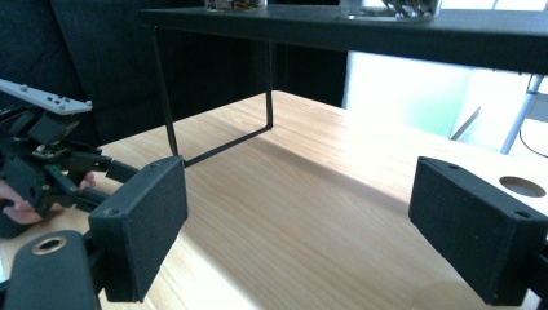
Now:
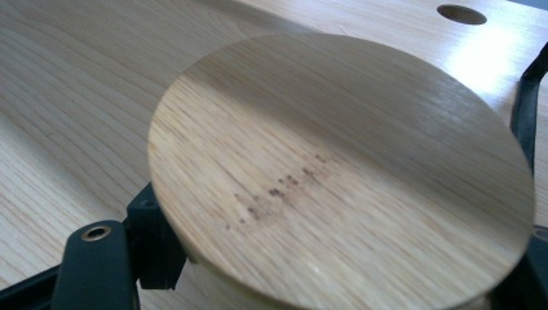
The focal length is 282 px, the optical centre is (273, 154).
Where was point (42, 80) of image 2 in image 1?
[240, 243]
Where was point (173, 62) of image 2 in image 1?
[316, 231]
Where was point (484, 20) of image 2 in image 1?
[544, 192]
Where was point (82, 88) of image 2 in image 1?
[265, 251]
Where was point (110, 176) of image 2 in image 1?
out of view
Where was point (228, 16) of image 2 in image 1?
[340, 189]
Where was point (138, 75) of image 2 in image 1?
[297, 241]
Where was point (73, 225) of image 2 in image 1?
out of view
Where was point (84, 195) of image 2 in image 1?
out of view
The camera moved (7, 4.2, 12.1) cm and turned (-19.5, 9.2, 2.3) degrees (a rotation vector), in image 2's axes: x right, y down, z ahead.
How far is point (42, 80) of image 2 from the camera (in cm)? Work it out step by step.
In image 1: (240, 243)
Lens distortion: small
With the camera's turn undone = (240, 243) rotated by (19.5, -9.2, -2.3) degrees = (197, 147)
Parallax in x = 197 − 42 = 155 px
Pixels from centre = 197 − 273 = -76 px
Depth = (focal length × move right − pixels from centre × move ahead) / parallax = (282 × 7 − (-76) × 12.1) / 155 = (1974 − (-919.6)) / 155 = 2893.6 / 155 = 18.7 cm
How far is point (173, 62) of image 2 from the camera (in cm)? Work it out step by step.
In image 1: (316, 231)
Lens distortion: small
With the camera's turn undone = (316, 231) rotated by (19.5, -9.2, -2.3) degrees = (270, 132)
Parallax in x = 270 − 173 = 97 px
Pixels from centre = 270 − 273 = -3 px
Depth = (focal length × move right − pixels from centre × move ahead) / parallax = (282 × 7 − (-3) × 12.1) / 97 = (1974 − (-36.3)) / 97 = 2010.3 / 97 = 20.7 cm
